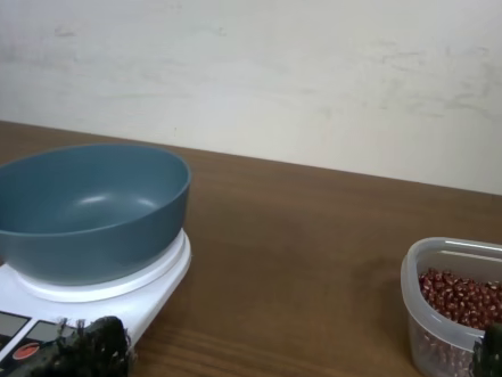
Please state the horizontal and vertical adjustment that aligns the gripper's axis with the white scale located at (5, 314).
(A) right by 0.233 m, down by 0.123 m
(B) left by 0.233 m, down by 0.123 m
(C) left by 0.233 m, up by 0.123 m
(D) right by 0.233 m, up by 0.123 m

B

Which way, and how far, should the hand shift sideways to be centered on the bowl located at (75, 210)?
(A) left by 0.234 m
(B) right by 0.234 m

A

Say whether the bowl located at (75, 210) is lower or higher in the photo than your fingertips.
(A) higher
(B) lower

A

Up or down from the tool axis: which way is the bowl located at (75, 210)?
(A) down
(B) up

A

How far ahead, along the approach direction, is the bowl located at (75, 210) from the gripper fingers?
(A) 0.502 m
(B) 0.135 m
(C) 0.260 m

C

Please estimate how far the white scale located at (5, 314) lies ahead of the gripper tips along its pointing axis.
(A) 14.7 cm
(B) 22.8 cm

A

